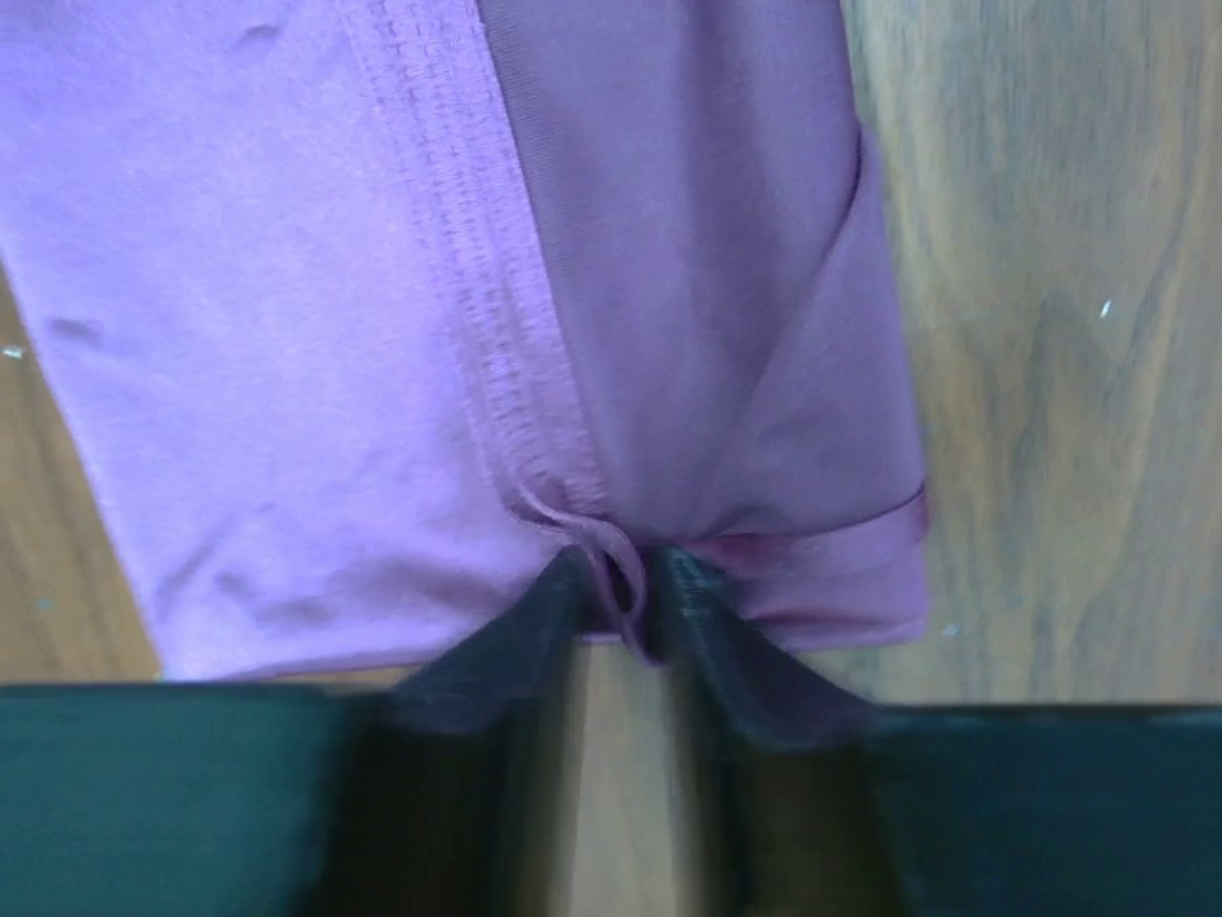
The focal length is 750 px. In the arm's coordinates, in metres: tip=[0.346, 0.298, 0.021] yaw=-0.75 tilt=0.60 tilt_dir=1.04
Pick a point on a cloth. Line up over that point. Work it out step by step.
Cloth: pixel (413, 297)
Going straight down, the gripper lands at: (619, 560)
Error right in the picture ≈ -0.041 m
Error up in the picture ≈ 0.050 m
Picture right, in the arm's axes = (cos(yaw), sin(yaw)) = (cos(-0.75), sin(-0.75)) = (0.732, -0.682)
Picture up, in the arm's axes = (-sin(yaw), cos(yaw)) = (0.682, 0.732)
Move = error right × picture right + error up × picture up = -0.041 × (0.732, -0.682) + 0.050 × (0.682, 0.732) = (0.004, 0.065) m
New position = tip + move = (0.346, 0.298) + (0.004, 0.065) = (0.350, 0.363) m
Distance to move = √(0.004² + 0.065²) = 0.065 m
Lined up already (within 0.02 m)? 0.065 ≥ 0.02, so no
